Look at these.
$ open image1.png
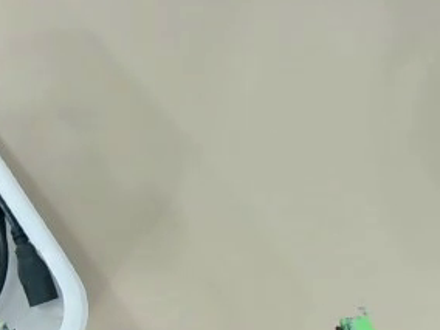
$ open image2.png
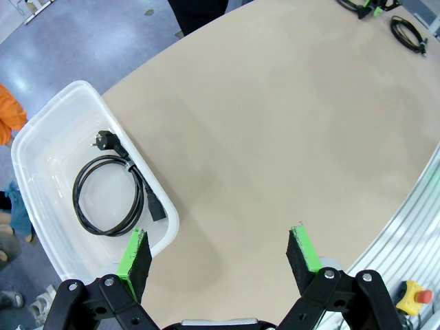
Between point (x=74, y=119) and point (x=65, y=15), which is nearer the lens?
Point (x=74, y=119)

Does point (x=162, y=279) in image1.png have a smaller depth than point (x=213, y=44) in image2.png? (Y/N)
Y

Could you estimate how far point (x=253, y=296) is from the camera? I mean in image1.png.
423 millimetres

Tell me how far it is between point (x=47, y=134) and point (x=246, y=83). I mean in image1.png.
174 millimetres

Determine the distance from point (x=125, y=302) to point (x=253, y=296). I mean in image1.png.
98 millimetres

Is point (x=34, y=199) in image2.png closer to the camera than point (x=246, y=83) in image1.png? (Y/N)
Y

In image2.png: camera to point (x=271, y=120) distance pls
466 millimetres

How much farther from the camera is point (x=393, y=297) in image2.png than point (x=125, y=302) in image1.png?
74 millimetres

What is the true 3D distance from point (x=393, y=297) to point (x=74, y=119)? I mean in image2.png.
888 millimetres

